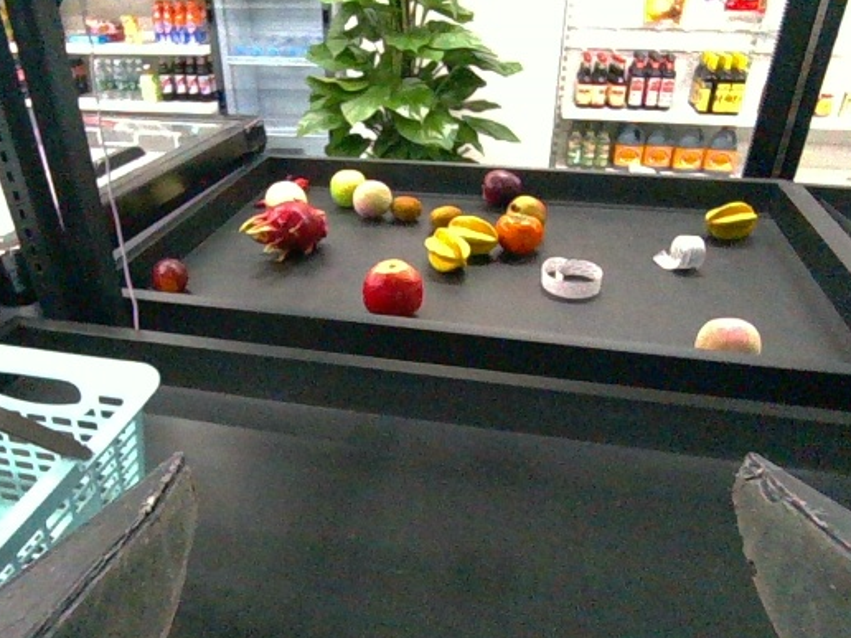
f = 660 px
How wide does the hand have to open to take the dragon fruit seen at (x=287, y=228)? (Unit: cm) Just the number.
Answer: 10.7
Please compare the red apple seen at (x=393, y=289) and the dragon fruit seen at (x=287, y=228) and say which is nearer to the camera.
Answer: red apple
